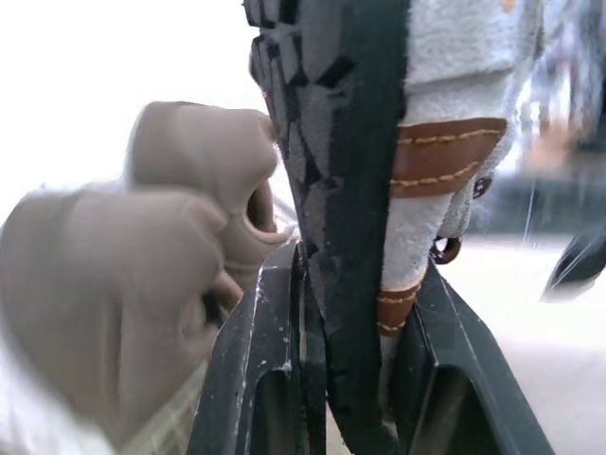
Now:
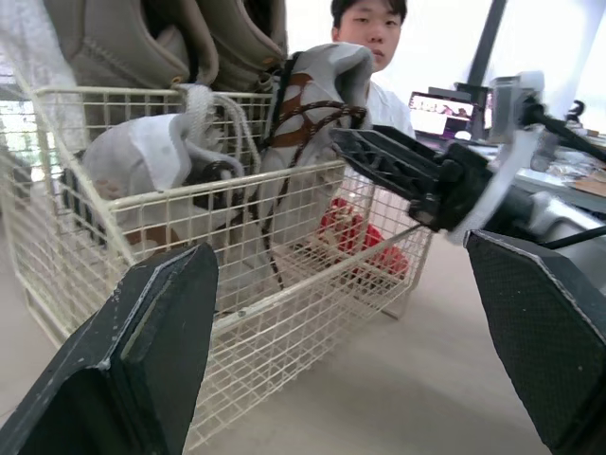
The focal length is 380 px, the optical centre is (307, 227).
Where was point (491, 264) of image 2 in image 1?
on the gripper
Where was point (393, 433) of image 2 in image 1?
out of view
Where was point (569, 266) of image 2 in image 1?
on the gripper
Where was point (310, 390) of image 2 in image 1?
out of view
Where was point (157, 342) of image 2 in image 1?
on the gripper
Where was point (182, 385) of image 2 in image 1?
on the gripper
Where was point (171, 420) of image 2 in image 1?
on the gripper
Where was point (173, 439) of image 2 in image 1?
on the gripper
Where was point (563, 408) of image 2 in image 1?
on the gripper
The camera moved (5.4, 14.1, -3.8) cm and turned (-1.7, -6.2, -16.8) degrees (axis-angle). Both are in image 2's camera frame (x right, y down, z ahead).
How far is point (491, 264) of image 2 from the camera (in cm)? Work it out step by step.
In image 1: it moves with the camera, so can't triangulate
Depth ≈ 8.8 cm
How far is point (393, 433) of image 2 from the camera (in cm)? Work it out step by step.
In image 1: out of view, so can't triangulate
Depth ≈ 23.6 cm
